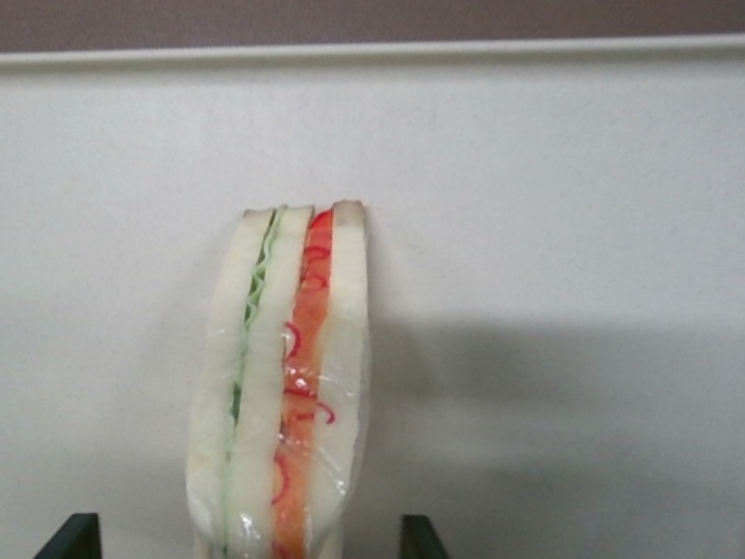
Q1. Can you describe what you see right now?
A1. I see a plastic-wrapped white-bread sandwich with green and orange-red layers on a pale, tray-like surface with a raised rim, and the dark tips of my gripper at the bottom edge.

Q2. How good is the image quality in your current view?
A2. The picture is a little soft and grainy with somewhat dim lighting, but the main things are still clear.

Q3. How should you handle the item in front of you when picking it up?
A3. I should grip it gently by its sides, because it is soft and could easily be squashed.

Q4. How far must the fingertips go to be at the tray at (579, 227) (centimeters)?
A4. 15.3

